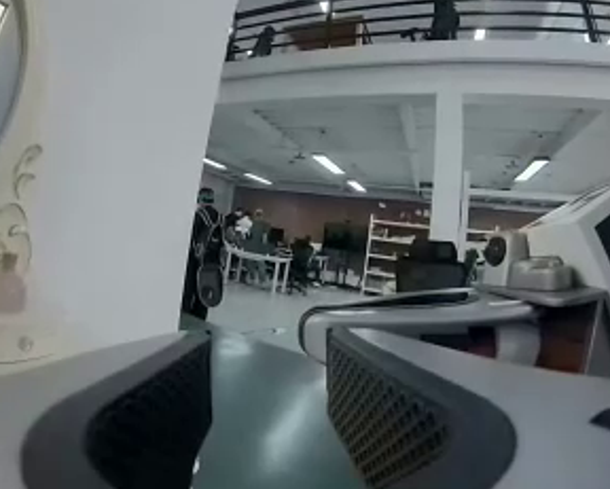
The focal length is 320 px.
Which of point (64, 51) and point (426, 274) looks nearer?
point (64, 51)

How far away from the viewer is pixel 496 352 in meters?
0.132

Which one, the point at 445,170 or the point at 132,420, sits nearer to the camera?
the point at 132,420

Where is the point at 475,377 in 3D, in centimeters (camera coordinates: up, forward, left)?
(-3.6, 8.0, -4.4)

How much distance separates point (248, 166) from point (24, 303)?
4761 mm

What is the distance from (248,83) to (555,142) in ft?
12.646

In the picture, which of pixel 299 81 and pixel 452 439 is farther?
pixel 299 81

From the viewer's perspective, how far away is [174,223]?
987mm

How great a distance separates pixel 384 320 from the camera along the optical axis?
0.134 metres

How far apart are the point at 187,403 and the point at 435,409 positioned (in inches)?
3.07

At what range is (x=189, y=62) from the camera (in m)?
0.892

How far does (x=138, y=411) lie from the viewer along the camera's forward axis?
0.080 metres

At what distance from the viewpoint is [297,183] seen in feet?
18.360

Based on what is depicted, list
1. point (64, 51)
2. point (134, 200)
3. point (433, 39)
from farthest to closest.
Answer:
point (433, 39)
point (134, 200)
point (64, 51)

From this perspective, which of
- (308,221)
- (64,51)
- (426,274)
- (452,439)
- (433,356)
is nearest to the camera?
(452,439)

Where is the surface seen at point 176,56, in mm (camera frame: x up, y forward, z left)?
(577, 826, 400)

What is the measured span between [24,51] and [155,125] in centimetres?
42.2

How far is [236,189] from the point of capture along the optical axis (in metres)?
5.405

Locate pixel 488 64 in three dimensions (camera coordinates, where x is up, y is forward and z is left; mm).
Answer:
(1480, 2297, -1641)

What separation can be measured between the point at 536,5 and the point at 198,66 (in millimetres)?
4347

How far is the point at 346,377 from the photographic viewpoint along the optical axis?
0.373 feet

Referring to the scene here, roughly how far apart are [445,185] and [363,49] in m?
1.531

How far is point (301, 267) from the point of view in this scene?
607.5cm
